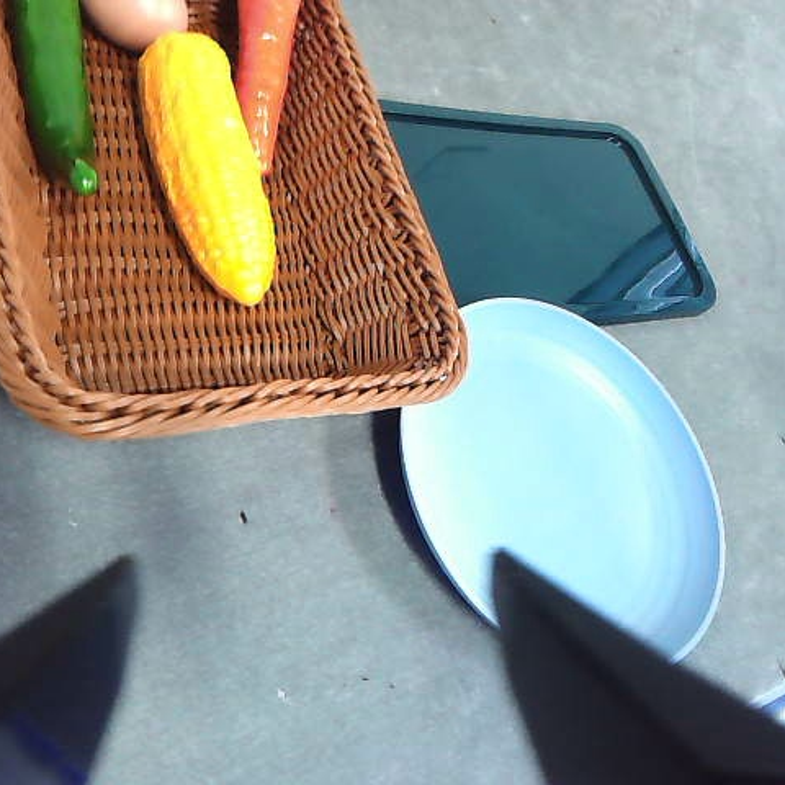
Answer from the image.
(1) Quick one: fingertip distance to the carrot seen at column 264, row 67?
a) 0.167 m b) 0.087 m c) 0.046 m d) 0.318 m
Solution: d
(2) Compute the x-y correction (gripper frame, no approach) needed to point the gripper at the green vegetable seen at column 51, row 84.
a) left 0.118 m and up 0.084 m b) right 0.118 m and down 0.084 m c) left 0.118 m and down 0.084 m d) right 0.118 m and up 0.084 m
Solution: a
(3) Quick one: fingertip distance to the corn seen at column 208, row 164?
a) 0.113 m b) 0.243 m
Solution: b
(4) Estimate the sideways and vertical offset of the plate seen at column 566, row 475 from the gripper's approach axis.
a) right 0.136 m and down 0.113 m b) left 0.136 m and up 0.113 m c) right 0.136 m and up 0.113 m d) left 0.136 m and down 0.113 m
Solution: a
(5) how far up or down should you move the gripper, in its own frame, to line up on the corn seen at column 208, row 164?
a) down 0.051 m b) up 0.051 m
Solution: b
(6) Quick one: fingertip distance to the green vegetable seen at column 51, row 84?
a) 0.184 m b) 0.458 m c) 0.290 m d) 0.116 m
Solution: c
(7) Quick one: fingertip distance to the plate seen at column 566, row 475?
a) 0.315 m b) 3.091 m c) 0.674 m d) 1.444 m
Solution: a
